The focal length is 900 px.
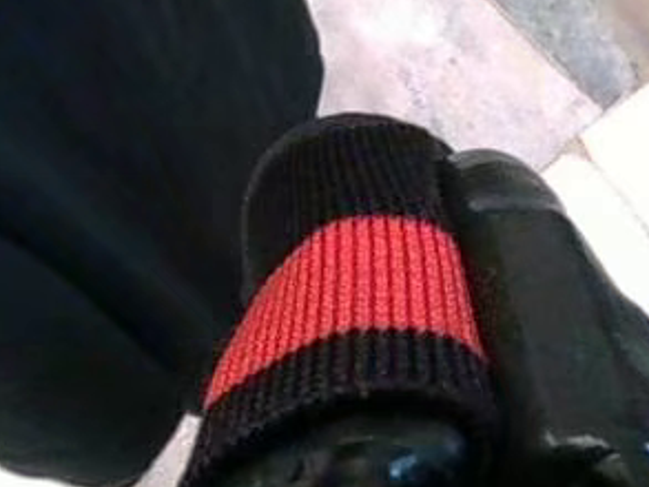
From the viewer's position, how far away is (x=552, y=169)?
0.790 meters

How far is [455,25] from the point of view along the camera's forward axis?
2.833 ft

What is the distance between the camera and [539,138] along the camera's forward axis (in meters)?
0.804

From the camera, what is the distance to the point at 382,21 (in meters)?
0.875
